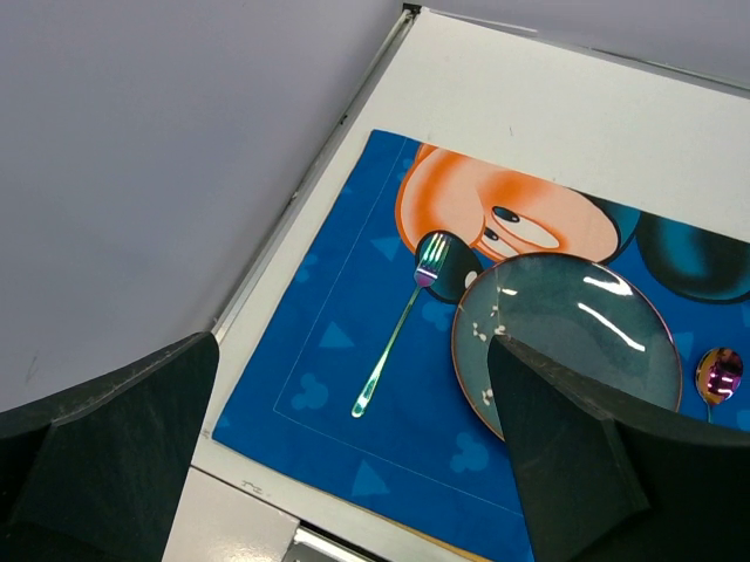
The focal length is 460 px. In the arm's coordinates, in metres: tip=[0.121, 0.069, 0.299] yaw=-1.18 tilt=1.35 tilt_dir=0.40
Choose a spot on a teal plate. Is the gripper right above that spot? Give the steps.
Teal plate: at (568, 307)
Where the gripper would land: (366, 453)
Offset right in the image ≈ 0.206 m
Offset up in the image ≈ 0.142 m
Image right, in the arm's axes = (cos(yaw), sin(yaw)) = (cos(-1.18), sin(-1.18)) = (0.381, -0.925)
Image up, in the arm's axes = (-sin(yaw), cos(yaw)) = (0.925, 0.381)
Move = offset right × image right + offset up × image up = 0.206 × (0.381, -0.925) + 0.142 × (0.925, 0.381) = (0.210, -0.136) m
Goal = tip + move = (0.121, 0.069) + (0.210, -0.136) = (0.331, -0.067) m
Length of the move = √(0.210² + (-0.136)²) = 0.250 m
Lined up (within 0.02 m)? 0.250 ≥ 0.02, so no
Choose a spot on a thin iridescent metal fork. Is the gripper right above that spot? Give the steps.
Thin iridescent metal fork: at (436, 246)
Where the gripper would land: (366, 453)
Offset right in the image ≈ 0.075 m
Offset up in the image ≈ 0.217 m
Image right, in the arm's axes = (cos(yaw), sin(yaw)) = (cos(-1.18), sin(-1.18)) = (0.381, -0.925)
Image up, in the arm's axes = (-sin(yaw), cos(yaw)) = (0.925, 0.381)
Move = offset right × image right + offset up × image up = 0.075 × (0.381, -0.925) + 0.217 × (0.925, 0.381) = (0.229, 0.013) m
Goal = tip + move = (0.121, 0.069) + (0.229, 0.013) = (0.350, 0.082) m
Length of the move = √(0.229² + 0.013²) = 0.229 m
Lined up (within 0.02 m)? 0.229 ≥ 0.02, so no
